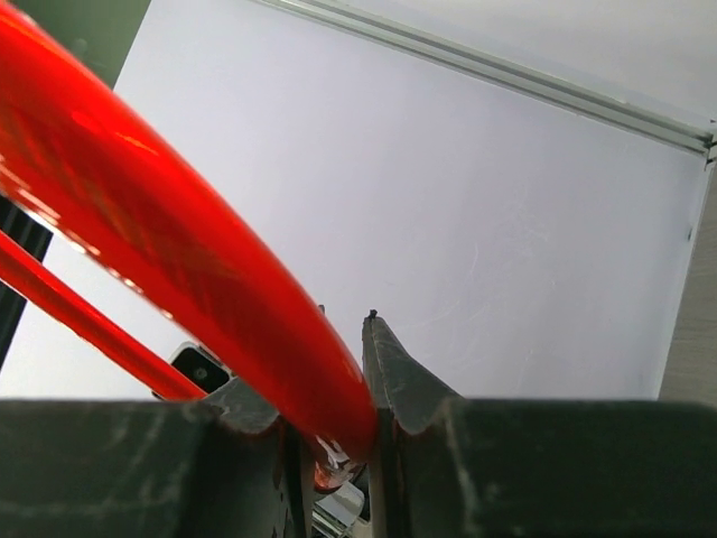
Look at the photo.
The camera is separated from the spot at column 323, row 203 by 766 mm.
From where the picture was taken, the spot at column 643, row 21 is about 621 mm away.
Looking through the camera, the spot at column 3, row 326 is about 2276 mm away.
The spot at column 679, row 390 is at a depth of 664 mm.
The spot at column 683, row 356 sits 678 mm from the camera.
